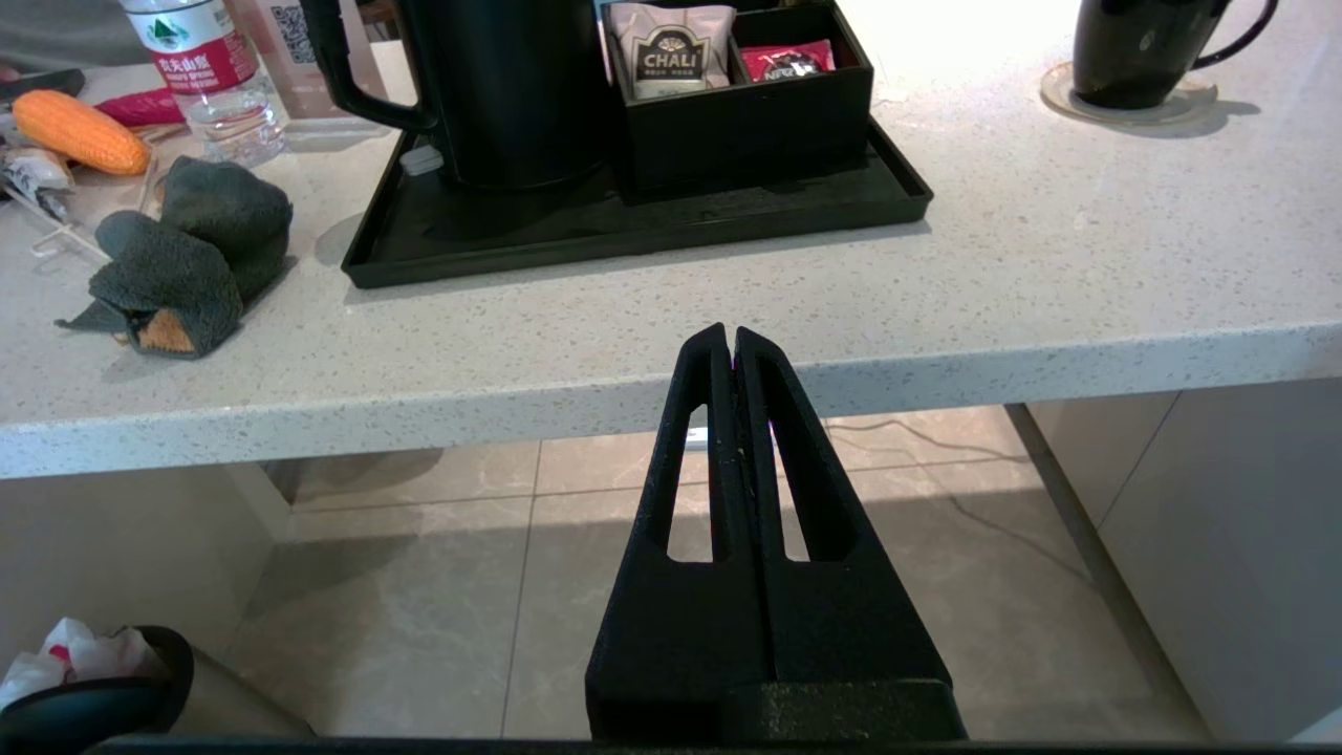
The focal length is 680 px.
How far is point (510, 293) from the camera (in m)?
0.408
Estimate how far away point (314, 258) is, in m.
0.445
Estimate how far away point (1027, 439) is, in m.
1.201
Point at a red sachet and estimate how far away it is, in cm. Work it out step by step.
Position in the image: (789, 61)
Opposite edges: (745, 66), (831, 56)
Span in pixels = √((831 - 745)² + (66 - 56)²) = 87 px
Actual span ≈ 6.2 cm
Distance from the camera = focal length · actual span / span in pixels = 680 · 6.2 / 87 = 48.5 cm
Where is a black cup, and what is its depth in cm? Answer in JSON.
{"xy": [1144, 38], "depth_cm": 48.2}
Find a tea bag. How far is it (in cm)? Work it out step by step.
Position in the image: (673, 38)
Opposite edges: (620, 50), (726, 53)
Span in pixels = √((726 - 620)² + (53 - 50)²) = 106 px
Actual span ≈ 7.4 cm
Distance from the camera = focal length · actual span / span in pixels = 680 · 7.4 / 106 = 47.5 cm
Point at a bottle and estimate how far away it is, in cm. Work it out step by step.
Position in the image: (202, 54)
Opposite edges: (171, 92), (252, 47)
Span in pixels = √((252 - 171)² + (92 - 47)²) = 93 px
Actual span ≈ 6.8 cm
Distance from the camera = focal length · actual span / span in pixels = 680 · 6.8 / 93 = 49.7 cm
